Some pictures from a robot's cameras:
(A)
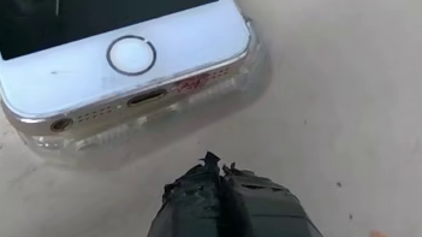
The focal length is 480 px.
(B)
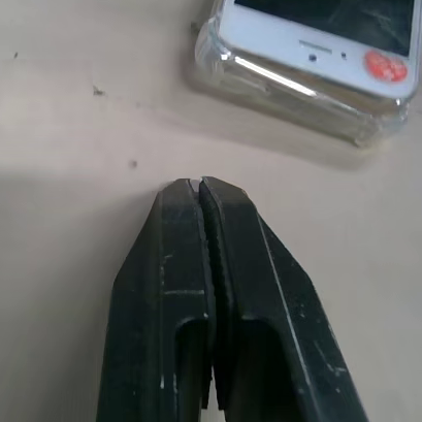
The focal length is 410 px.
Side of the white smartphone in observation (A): left.
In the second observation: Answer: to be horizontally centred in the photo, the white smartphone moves left.
